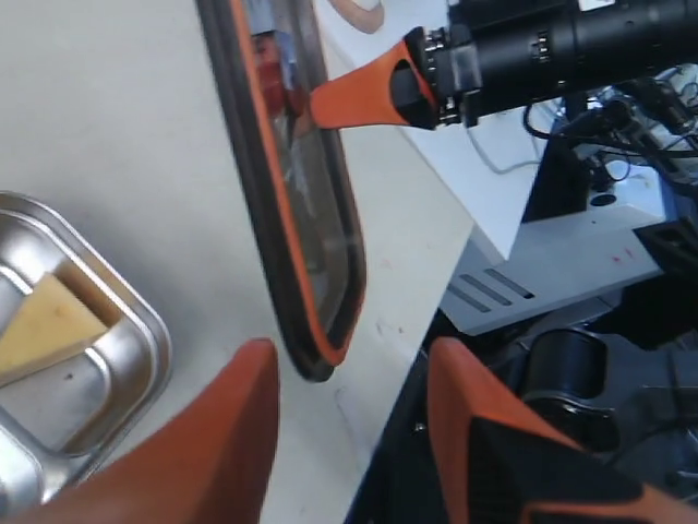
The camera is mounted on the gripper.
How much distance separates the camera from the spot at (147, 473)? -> The camera is 69 millimetres from the spot at (147, 473).
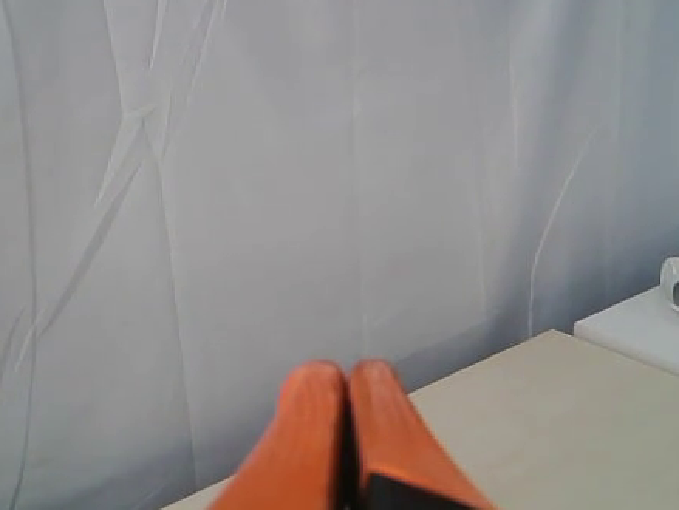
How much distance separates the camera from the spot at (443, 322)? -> The camera is 1042 millimetres from the spot at (443, 322).
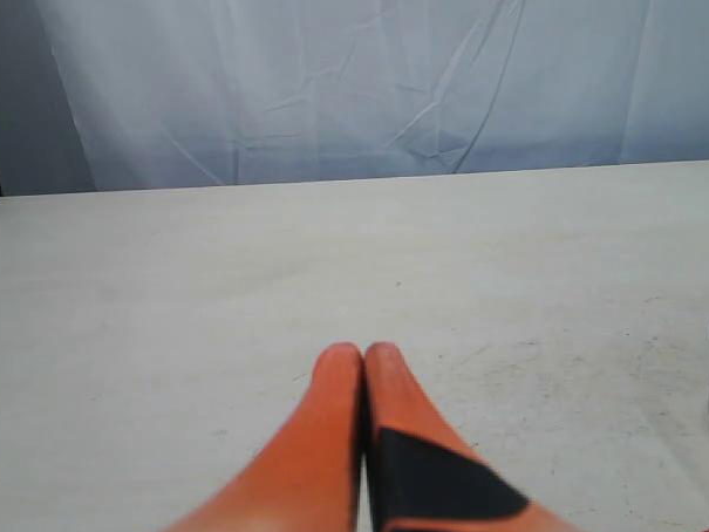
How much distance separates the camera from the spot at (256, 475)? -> The camera is 74 millimetres from the spot at (256, 475).
